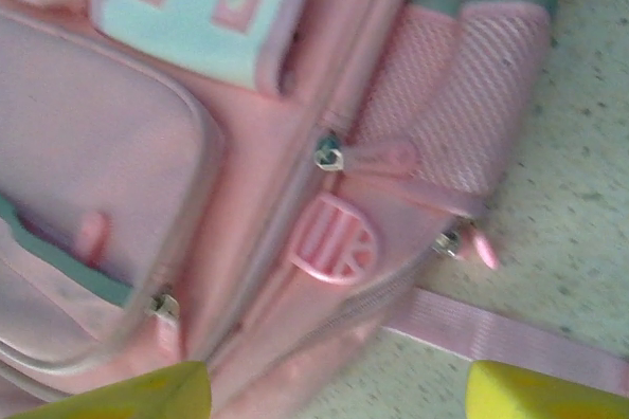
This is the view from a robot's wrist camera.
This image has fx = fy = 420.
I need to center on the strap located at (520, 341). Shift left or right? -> right
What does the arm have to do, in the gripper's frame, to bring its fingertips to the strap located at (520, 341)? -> 8.7 cm right, then 6.0 cm down, then 8.2 cm forward
